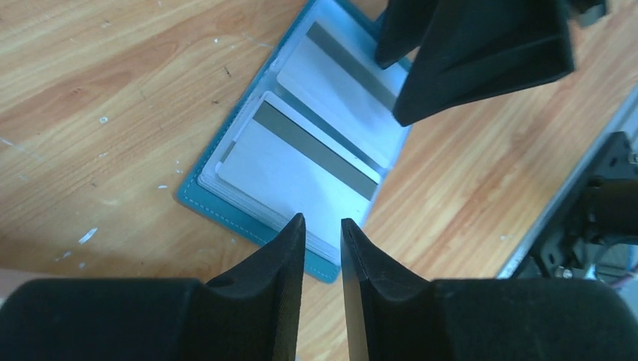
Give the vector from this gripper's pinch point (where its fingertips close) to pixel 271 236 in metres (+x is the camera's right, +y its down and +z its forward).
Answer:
(-0.028, 0.010, 0.028)

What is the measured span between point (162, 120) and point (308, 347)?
152mm

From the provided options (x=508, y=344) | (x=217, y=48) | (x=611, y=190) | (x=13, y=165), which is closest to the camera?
(x=508, y=344)

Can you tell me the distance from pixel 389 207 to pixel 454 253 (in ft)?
0.235

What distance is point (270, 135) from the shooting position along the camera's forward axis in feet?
0.561

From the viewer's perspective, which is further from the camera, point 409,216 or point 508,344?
point 409,216

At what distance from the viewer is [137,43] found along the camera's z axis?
15.8 cm

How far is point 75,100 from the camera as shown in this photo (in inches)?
5.77

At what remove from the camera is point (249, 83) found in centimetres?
18.1

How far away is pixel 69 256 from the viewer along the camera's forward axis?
145 mm

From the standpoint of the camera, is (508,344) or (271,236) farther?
(271,236)

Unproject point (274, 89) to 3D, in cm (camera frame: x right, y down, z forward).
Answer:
(-2.7, -5.2, 17.7)

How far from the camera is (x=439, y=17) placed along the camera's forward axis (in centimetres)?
13.2

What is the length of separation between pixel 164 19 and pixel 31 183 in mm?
98

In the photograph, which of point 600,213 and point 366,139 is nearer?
point 366,139

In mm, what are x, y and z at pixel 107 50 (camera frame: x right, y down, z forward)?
(-103, -63, 152)

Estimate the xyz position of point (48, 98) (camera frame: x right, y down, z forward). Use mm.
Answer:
(-123, -38, 142)

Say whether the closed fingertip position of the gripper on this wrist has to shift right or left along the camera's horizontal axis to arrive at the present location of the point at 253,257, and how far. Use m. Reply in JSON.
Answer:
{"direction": "left", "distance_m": 0.021}

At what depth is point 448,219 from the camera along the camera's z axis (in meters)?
0.247

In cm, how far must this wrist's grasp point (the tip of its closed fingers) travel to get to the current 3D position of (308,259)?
4.6

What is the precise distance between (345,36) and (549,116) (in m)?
0.231

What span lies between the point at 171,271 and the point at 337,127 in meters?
0.119

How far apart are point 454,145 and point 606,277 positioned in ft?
0.823

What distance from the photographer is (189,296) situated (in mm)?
33

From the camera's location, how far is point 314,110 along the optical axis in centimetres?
18.7

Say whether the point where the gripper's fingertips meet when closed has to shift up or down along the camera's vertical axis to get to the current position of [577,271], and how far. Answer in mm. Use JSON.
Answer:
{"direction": "down", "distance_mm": 65}

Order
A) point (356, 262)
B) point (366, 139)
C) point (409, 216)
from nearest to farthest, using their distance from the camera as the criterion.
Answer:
point (356, 262) < point (366, 139) < point (409, 216)
